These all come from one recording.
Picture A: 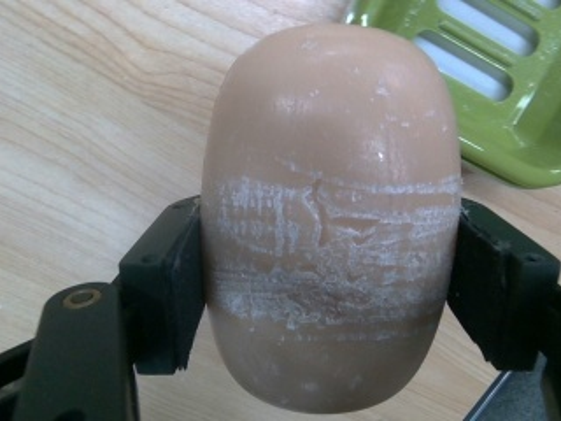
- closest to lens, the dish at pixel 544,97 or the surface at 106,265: dish at pixel 544,97
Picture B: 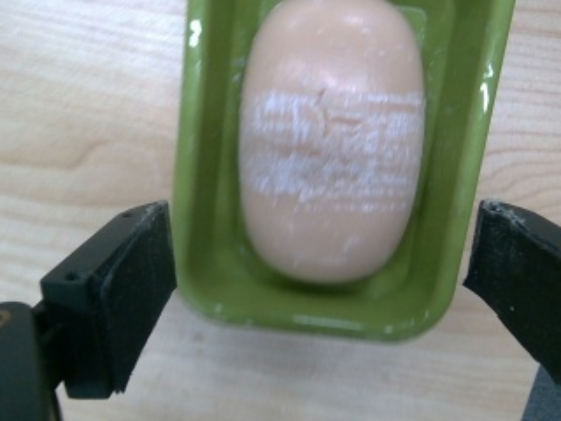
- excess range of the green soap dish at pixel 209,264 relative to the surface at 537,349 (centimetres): 5.4
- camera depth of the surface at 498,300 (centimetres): 8.6
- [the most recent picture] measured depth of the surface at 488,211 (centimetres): 9.3
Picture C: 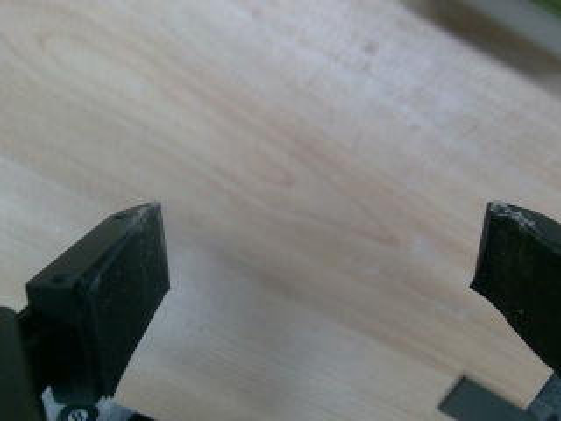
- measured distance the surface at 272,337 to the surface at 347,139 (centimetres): 9.0
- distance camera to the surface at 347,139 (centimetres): 14.8
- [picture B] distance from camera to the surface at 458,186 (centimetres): 10.6
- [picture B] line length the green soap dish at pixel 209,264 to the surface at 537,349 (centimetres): 9.3
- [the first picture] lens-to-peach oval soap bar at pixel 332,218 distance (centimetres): 6.9
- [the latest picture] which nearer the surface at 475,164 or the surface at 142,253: surface at 142,253
